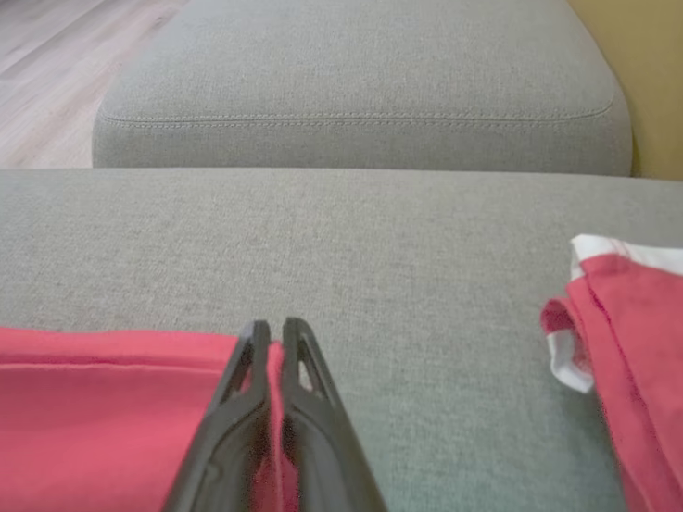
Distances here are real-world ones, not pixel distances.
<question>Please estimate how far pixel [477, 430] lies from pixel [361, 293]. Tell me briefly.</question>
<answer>Roughly 0.076 m.</answer>
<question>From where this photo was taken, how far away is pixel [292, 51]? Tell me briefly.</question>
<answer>I'd estimate 0.485 m.</answer>
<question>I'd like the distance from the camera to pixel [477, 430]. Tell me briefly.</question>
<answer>Close to 0.164 m.</answer>
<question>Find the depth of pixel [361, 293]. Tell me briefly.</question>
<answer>Maybe 0.212 m.</answer>
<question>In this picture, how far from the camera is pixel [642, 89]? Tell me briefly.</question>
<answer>That's 0.474 m.</answer>
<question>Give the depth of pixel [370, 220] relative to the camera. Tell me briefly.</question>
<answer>Depth: 0.259 m.</answer>
